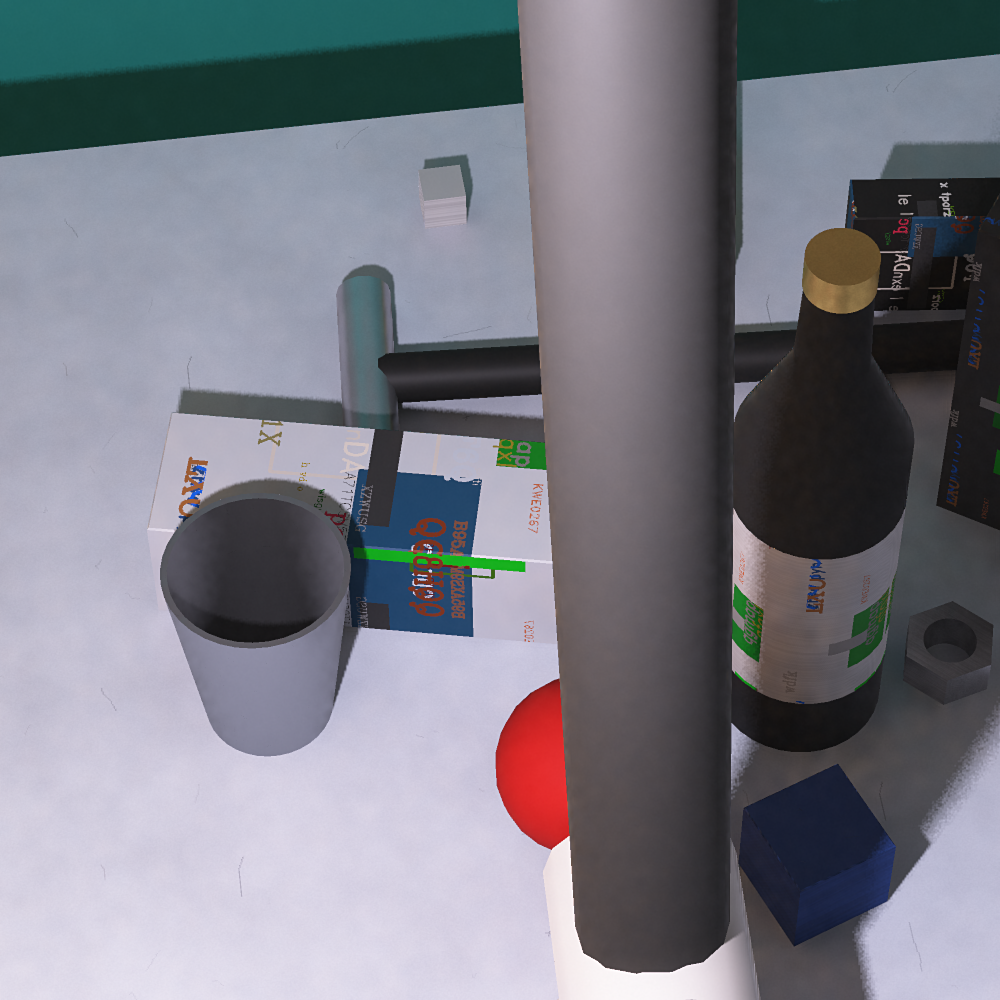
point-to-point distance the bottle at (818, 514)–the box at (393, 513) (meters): 0.23
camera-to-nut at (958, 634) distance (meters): 1.64
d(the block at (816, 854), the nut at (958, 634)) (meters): 0.16
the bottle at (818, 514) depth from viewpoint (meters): 1.46
